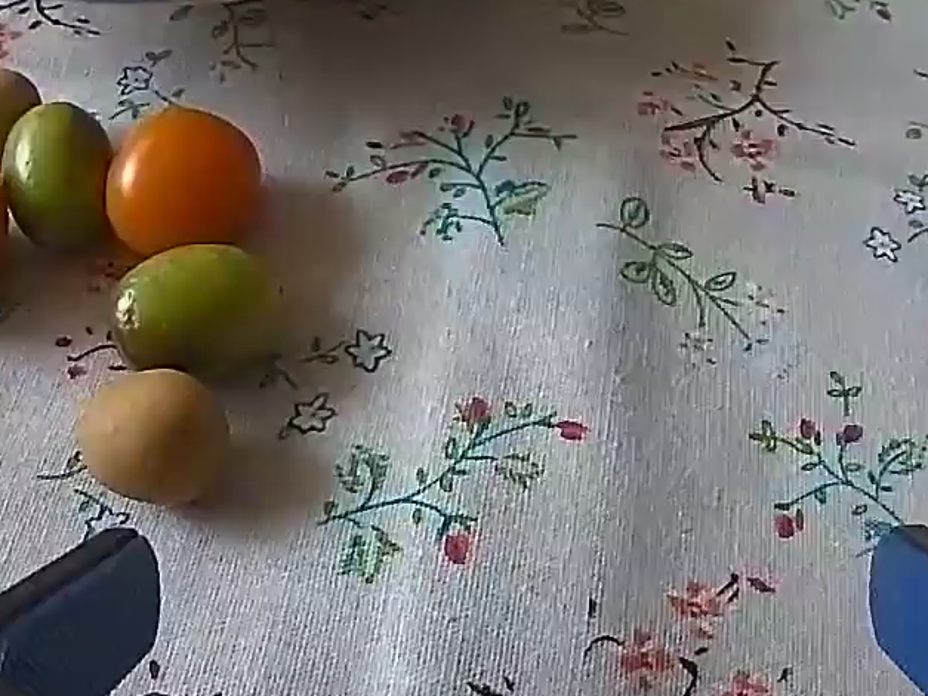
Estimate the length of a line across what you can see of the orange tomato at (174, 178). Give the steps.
True span ~ 3.3 cm
Edges: (107, 188), (261, 166)
Apparent span = sqrt((261 - 107)**2 + (188 - 166)**2) = 156 px
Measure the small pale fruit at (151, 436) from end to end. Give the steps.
True span ~ 2.4 cm
Edges: (139, 499), (165, 369)
Apparent span = sqrt((165 - 139)**2 + (499 - 369)**2) = 133 px
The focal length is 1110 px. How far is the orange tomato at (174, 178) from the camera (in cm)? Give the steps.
Depth = focal length * true span / apparent span = 1110 * 3.3 / 156 = 23.5 cm
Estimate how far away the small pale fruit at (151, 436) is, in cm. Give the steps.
Depth = focal length * true span / apparent span = 1110 * 2.4 / 133 = 20.0 cm
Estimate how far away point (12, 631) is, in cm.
9.0
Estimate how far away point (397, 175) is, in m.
0.25
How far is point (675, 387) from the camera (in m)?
0.23
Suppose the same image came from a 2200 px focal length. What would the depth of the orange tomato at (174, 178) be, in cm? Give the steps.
Depth = focal length * true span / apparent span = 2200 * 3.3 / 156 = 46.5 cm
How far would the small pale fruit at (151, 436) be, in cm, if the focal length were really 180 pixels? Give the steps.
Depth = focal length * true span / apparent span = 180 * 2.4 / 133 = 3.2 cm
